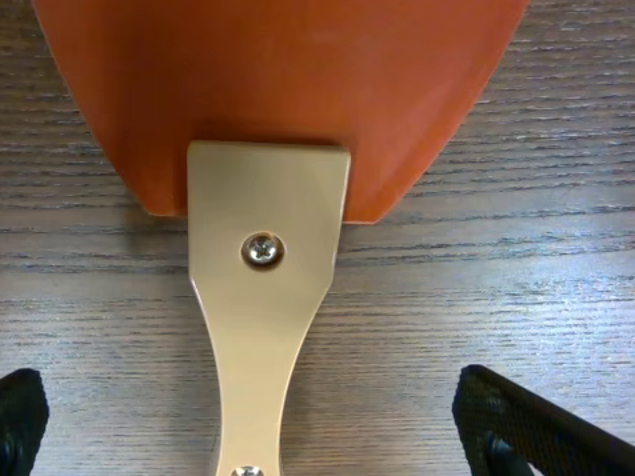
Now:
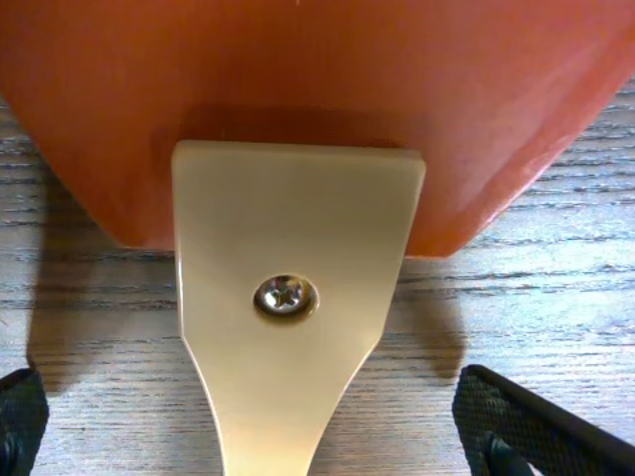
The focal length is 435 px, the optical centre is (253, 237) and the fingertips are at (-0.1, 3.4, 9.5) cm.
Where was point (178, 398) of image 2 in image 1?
[185, 349]
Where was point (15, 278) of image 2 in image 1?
[67, 247]
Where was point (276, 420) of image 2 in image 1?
[260, 349]
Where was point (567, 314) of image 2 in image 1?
[481, 277]
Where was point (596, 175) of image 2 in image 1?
[485, 169]
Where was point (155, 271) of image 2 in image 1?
[172, 241]
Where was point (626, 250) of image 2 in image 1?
[515, 226]
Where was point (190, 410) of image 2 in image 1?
[194, 360]
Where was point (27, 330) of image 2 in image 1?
[71, 290]
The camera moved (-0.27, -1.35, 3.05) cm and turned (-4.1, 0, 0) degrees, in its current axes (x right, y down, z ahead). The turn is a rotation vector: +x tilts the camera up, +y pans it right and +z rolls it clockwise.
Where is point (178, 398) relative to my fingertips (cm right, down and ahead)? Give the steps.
Same point in image 1: (185, 349)
Lens distortion: small
Corrected for the turn = (185, 349) rotated by (4.1, 0, 0) degrees = (186, 316)
Disparity in y = 316 − 398 = -82 px
Pixels from centre = 316 − 237 = 79 px
Depth = (focal length × move down − pixels from centre × move ahead) / disparity = (435 × (-1.35) − 79 × 3.05) / (-82) = (-587.25 − 240.95) / (-82) = -828.2 / (-82) = 10.1 cm
Right of the camera = (x − centre x) × depth / focal length = (178 − 253) × 10.1 / 435 = -1.7 cm
Down from the camera = (y − centre y) × depth / focal length = (398 − 237) × 10.1 / 435 = 3.7 cm
From the fingertips = (right, down, depth) − fingertips = (-1.7, 3.7, 10.1) − (-0.1, 3.4, 9.5) = (-1.6, 0.3, 0.6) cm
Between the fingers? yes
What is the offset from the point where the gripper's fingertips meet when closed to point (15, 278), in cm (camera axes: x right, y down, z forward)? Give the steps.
Same point in image 1: (67, 247)
Lens distortion: small
Corrected for the turn = (67, 247) rotated by (4.1, 0, 0) degrees = (67, 216)
Disparity in y = 216 − 278 = -62 px
Pixels from centre = 216 − 237 = -21 px
Depth = (focal length × move down − pixels from centre × move ahead) / disparity = (435 × (-1.35) − (-21) × 3.05) / (-62) = (-587.25 − (-64.05)) / (-62) = -523.2 / (-62) = 8.4 cm
Right of the camera = (x − centre x) × depth / focal length = (15 − 253) × 8.4 / 435 = -4.6 cm
Down from the camera = (y − centre y) × depth / focal length = (278 − 237) × 8.4 / 435 = 0.8 cm
From the fingertips = (right, down, depth) − fingertips = (-4.6, 0.8, 8.4) − (-0.1, 3.4, 9.5) = (-4.5, -2.6, -1.1) cm
Between the fingers? no
